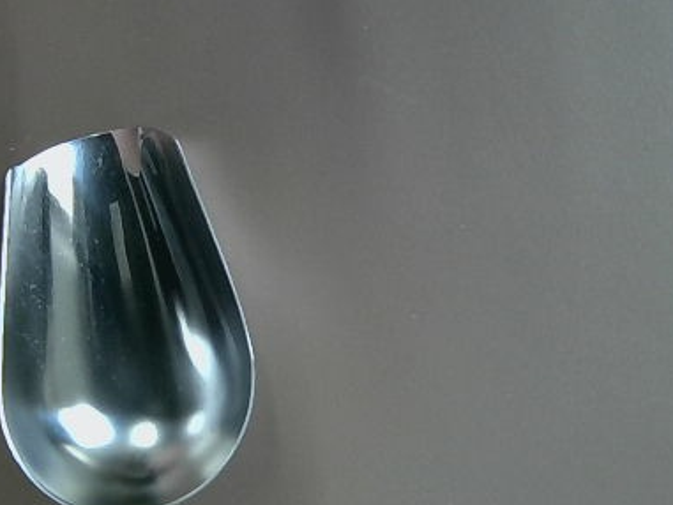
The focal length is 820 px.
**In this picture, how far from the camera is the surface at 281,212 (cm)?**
32.5 cm

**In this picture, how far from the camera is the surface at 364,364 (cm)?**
32.6 cm

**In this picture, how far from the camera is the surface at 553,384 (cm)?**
32.3 cm

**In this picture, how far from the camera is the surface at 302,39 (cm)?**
32.3 cm

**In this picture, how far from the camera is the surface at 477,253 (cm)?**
32.3 cm

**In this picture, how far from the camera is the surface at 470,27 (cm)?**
32.0 cm

